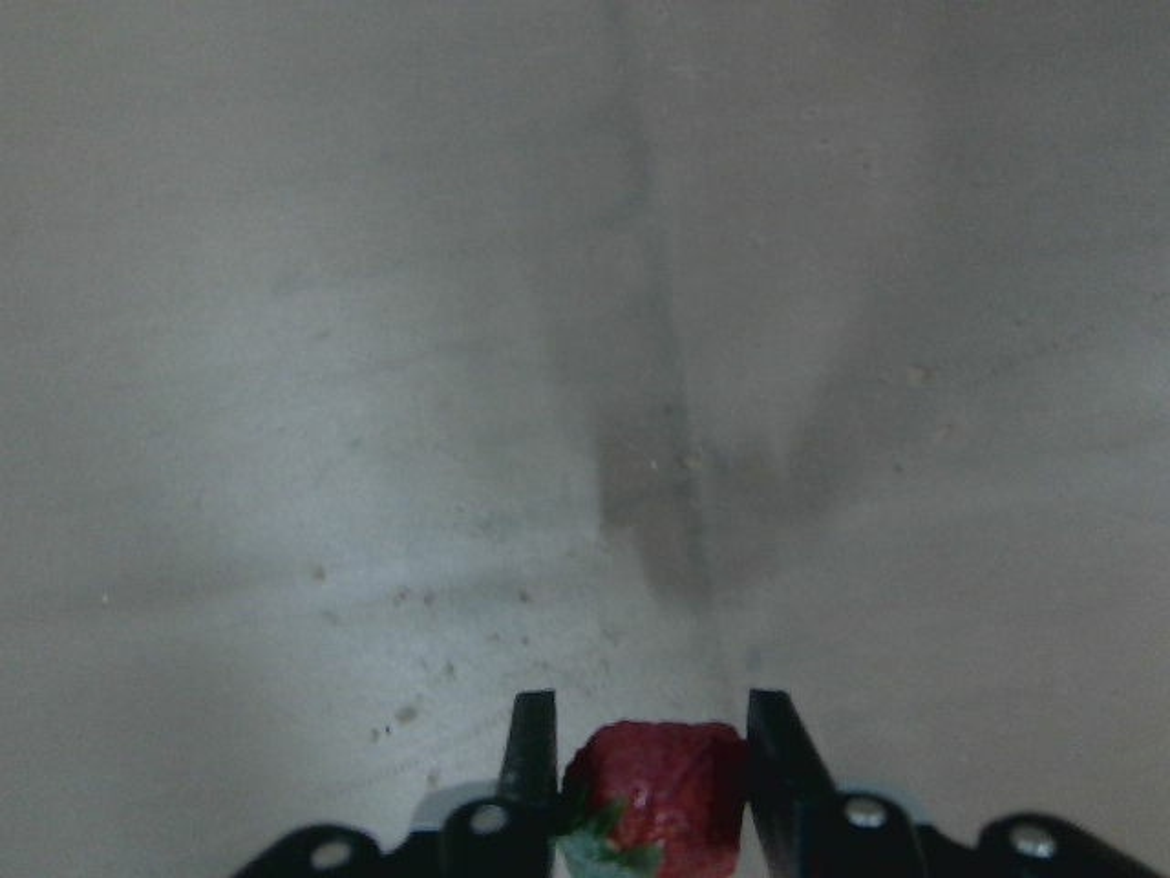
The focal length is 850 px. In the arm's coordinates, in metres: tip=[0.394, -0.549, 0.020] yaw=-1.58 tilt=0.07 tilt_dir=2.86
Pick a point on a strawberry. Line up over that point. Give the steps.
Strawberry: at (655, 791)
Spot straight below the gripper: (652, 747)
Gap right in the image ≈ -0.001 m
Gap up in the image ≈ 0.007 m, after correcting for the viewing angle (in raw pixels, the point is below the landing spot)
Image right, in the arm's axes = (cos(yaw), sin(yaw)) = (cos(-1.58), sin(-1.58)) = (-0.009, -1.000)
Image up, in the arm's axes = (-sin(yaw), cos(yaw)) = (1.000, -0.009)
Move = gap right * image right + gap up * image up = -0.001 * (-0.009, -1.000) + 0.007 * (1.000, -0.009) = (0.007, 0.001) m
New position = tip + move = (0.394, -0.549) + (0.007, 0.001) = (0.401, -0.548) m
Distance to move = sqrt(0.007^2 + 0.001^2) = 0.007 m
Already lined up (within 0.02 m)? 0.007 < 0.02, so yes
